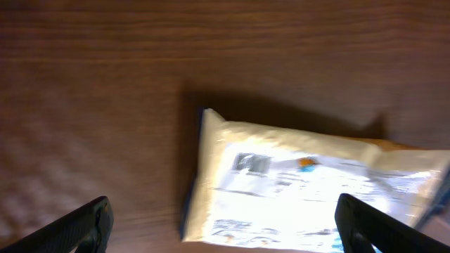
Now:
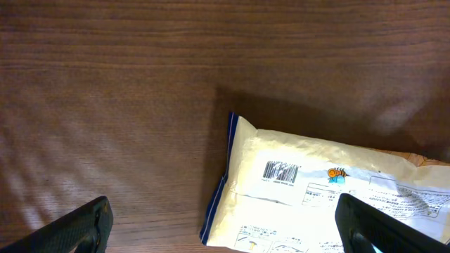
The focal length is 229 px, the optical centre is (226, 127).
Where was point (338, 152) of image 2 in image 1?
[308, 141]
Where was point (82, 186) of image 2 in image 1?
[51, 188]
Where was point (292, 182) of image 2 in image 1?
[264, 173]
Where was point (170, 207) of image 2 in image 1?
[145, 205]
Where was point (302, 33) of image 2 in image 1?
[268, 23]
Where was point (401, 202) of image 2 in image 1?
[370, 187]
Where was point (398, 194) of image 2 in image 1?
[367, 179]
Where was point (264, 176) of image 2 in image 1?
[235, 168]
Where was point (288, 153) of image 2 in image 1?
[258, 144]
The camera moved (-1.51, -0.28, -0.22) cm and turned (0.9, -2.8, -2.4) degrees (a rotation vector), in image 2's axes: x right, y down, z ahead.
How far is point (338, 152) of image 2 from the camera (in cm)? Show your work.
Same point in image 1: (308, 141)
Lens distortion: small
Corrected for the turn = (308, 141) rotated by (-0.9, 2.8, 2.4) degrees = (320, 149)
Parallax in x = 320 - 338 = -18 px
Pixels from centre = 320 - 226 = 94 px
Depth = (focal length × move right - pixels from centre × move ahead) / parallax = (229 × (-1.51) - 94 × (-0.22)) / (-18) = (-345.79 - (-20.68)) / (-18) = -325.11 / (-18) = 18.1 cm
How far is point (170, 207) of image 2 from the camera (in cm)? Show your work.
Same point in image 1: (145, 205)
Lens distortion: small
Corrected for the turn = (145, 205) rotated by (-0.9, 2.8, 2.4) degrees = (154, 205)
Parallax in x = 154 - 170 = -16 px
Pixels from centre = 154 - 226 = -72 px
Depth = (focal length × move right - pixels from centre × move ahead) / parallax = (229 × (-1.51) - (-72) × (-0.22)) / (-16) = (-345.79 - 15.84) / (-16) = -361.63 / (-16) = 22.6 cm
